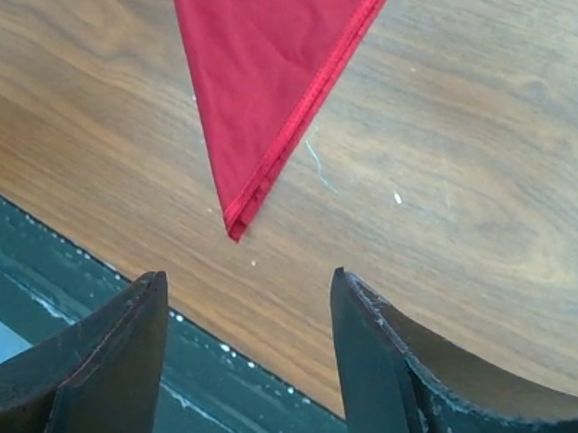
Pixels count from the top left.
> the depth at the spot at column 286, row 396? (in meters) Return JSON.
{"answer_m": 0.419}
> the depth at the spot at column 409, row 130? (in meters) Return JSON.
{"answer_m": 0.345}
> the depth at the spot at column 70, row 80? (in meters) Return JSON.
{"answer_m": 0.416}
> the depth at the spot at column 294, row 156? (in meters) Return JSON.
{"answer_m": 0.373}
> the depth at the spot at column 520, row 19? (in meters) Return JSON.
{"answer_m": 0.312}
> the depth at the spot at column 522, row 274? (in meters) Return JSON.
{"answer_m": 0.345}
